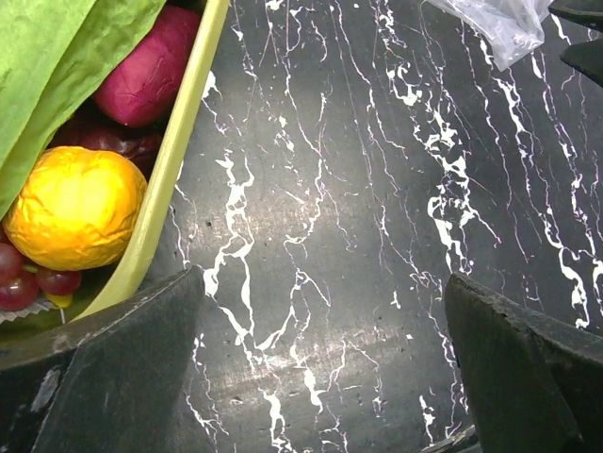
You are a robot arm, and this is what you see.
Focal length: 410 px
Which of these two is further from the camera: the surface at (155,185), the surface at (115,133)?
the surface at (115,133)
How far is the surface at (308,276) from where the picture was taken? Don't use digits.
three hundred thirty-eight millimetres
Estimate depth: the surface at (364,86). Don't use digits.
three hundred eighty millimetres
